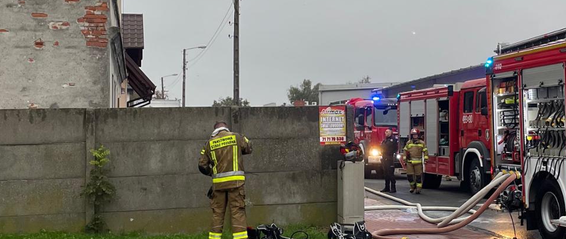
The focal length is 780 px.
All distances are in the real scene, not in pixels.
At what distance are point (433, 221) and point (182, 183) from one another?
3999 mm

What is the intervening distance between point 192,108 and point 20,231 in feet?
9.10

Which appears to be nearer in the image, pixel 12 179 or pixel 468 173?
pixel 12 179

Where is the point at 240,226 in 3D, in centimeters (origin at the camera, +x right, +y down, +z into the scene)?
(-52, 133, 981)

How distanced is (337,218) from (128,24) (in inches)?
973

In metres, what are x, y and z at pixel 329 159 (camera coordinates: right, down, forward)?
(0.69, 0.59, 11.47)

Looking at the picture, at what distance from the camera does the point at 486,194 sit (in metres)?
11.9

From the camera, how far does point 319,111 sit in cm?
1135

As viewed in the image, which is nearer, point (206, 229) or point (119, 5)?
point (206, 229)

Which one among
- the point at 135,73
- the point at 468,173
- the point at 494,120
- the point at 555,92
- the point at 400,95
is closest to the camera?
the point at 555,92

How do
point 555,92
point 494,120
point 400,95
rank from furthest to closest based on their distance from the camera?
point 400,95 → point 494,120 → point 555,92

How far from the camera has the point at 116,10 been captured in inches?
798

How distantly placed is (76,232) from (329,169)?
3.60m

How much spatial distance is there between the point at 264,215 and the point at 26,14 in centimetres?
673

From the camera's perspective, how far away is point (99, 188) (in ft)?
35.7

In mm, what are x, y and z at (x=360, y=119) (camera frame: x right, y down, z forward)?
(2519, 9, 25253)

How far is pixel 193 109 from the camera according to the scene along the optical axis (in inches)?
444

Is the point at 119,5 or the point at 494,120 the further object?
the point at 119,5

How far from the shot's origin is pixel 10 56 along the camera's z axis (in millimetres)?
15090

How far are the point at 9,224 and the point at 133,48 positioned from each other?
78.8 ft

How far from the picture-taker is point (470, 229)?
41.1ft

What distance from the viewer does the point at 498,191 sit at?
450 inches

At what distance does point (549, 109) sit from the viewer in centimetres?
1067
